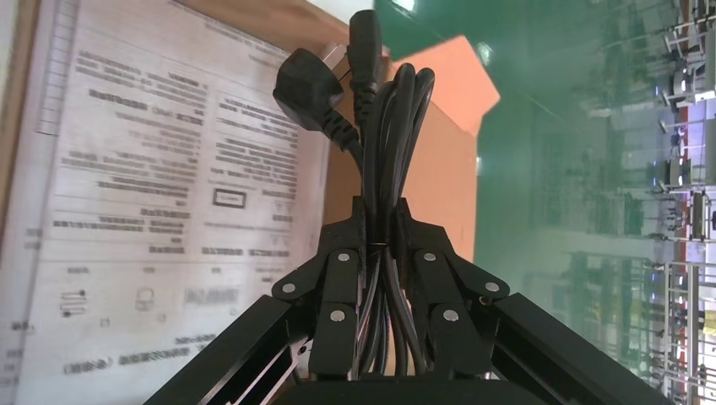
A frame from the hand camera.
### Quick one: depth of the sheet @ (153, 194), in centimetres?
~19.2 cm

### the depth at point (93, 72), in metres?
~0.171 m

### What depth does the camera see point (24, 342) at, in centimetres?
~15.7 cm

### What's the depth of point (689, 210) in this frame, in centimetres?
~304.5 cm

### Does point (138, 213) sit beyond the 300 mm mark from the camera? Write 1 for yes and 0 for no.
0

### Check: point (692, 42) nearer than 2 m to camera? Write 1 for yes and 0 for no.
0

